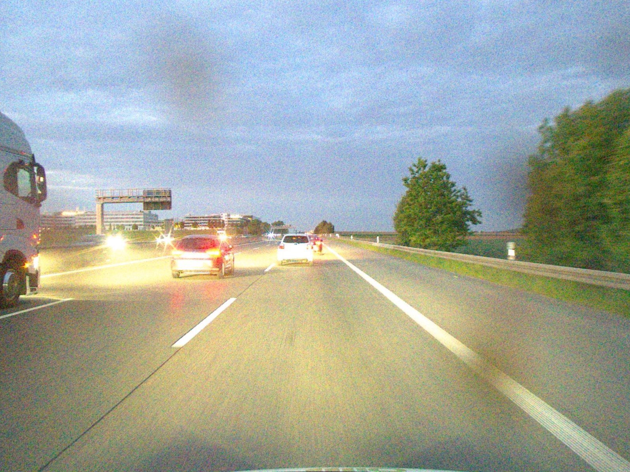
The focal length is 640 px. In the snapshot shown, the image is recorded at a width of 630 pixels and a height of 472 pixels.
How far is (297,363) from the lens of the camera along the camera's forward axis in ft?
25.3

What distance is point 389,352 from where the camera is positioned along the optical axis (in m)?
8.30

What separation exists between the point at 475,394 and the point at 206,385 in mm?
2685

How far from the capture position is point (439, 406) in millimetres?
5763

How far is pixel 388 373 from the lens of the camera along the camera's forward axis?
7083mm

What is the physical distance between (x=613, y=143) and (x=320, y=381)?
1798 cm

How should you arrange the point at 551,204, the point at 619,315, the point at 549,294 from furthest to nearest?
the point at 551,204 > the point at 549,294 > the point at 619,315

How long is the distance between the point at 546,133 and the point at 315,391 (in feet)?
70.1

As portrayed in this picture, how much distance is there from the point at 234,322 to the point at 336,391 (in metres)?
4.98

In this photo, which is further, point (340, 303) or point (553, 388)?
point (340, 303)

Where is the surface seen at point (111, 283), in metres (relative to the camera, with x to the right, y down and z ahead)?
(-6.14, 1.38, 19.27)

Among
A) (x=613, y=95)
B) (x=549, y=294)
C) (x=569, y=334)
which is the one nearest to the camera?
(x=569, y=334)

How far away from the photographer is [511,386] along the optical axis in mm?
6411

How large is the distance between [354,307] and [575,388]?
733 centimetres

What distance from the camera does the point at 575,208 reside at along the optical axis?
21.0m

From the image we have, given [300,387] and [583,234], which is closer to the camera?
[300,387]

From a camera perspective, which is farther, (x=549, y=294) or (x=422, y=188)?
(x=422, y=188)

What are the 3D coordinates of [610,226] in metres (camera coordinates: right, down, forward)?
(8.61, -0.27, 18.41)

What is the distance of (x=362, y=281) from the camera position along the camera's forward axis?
21165 mm

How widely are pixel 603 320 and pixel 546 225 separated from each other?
10584 mm

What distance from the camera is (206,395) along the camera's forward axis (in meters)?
6.11

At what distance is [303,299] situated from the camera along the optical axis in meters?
15.1

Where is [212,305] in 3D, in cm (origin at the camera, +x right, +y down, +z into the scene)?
(-220, 142, 1369)
